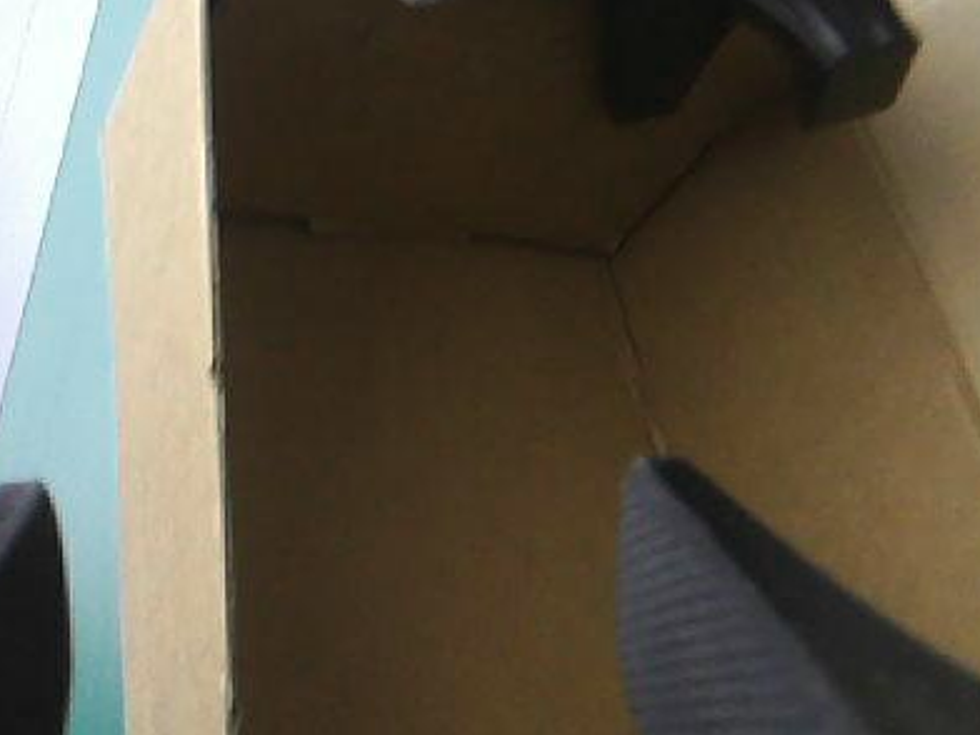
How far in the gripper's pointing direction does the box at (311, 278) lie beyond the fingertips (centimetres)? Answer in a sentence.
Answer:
Moving straight along its axis, the tool tip reaches the level of the box at (311, 278) after 23.8 cm.
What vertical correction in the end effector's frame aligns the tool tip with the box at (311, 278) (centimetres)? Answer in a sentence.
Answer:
The TCP, moving up or down in gripper coordinates to center on the box at (311, 278), needs to go 7.0 cm down.
